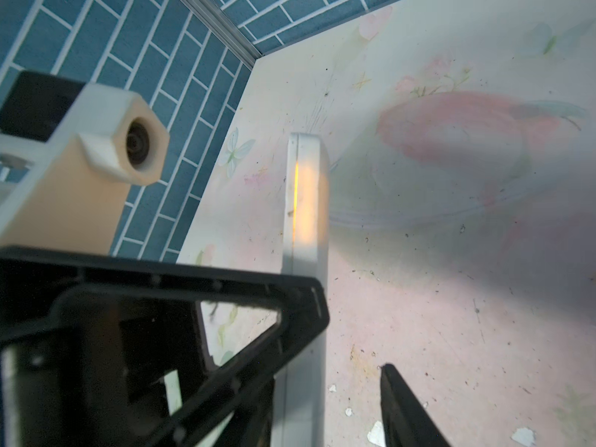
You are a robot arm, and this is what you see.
Tell me the distance from the viewpoint to pixel (396, 188).

10.1 in

Calculate the distance from pixel (538, 293) to pixel (381, 162).

7.1 in

Which is closer: pixel (260, 205), pixel (234, 139)?

pixel (260, 205)

Tell me the distance between pixel (559, 400) and pixel (337, 382).

6.5 in

